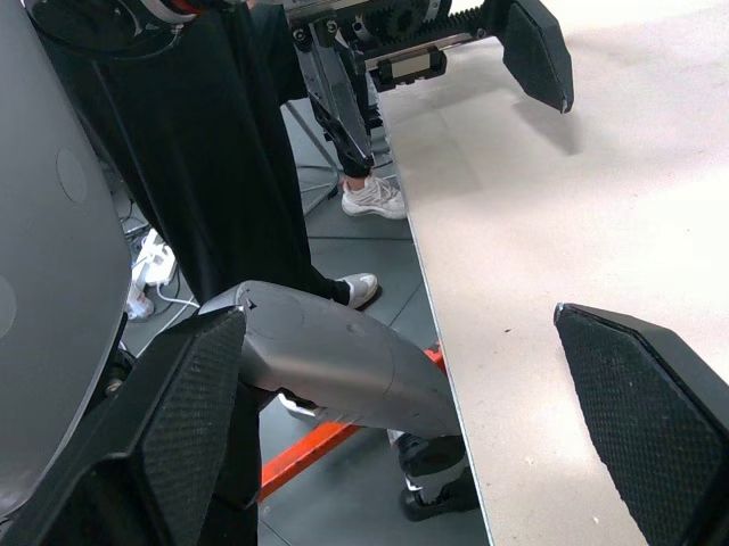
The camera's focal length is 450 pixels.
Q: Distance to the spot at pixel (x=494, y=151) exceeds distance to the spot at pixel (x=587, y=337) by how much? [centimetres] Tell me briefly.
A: About 11.4 cm further away.
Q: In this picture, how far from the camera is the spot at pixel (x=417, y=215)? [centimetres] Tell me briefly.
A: 18.6 cm or so.
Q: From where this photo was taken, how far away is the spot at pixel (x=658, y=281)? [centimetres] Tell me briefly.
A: About 13.4 cm from the camera.
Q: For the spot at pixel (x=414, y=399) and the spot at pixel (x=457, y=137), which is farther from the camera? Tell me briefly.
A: The farther one is the spot at pixel (x=414, y=399).
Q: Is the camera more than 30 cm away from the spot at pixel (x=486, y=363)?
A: Nope.
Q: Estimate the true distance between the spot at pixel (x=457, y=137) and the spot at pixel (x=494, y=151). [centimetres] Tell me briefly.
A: Around 2.4 cm, point to point.
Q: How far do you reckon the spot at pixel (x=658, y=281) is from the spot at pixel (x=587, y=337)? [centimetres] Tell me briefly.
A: That's roughly 6.5 cm.
